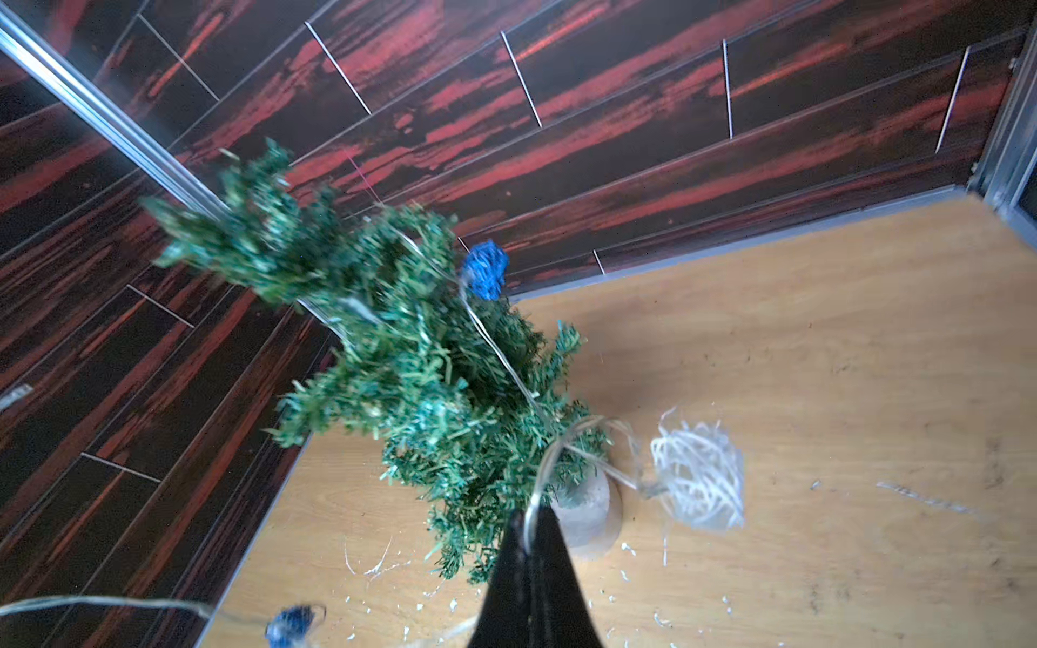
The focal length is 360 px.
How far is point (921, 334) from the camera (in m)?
0.39
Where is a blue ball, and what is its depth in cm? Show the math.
Position in the image: (485, 269)
Edges: (464, 265), (504, 273)
Apparent size = sqrt((504 - 464)^2 + (273 - 265)^2) = 41 px
True size ≈ 2.3 cm
Distance = focal length * true size / apparent size = 360 * 2.3 / 41 = 20.2 cm
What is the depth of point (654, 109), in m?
0.47
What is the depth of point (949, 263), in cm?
41.8
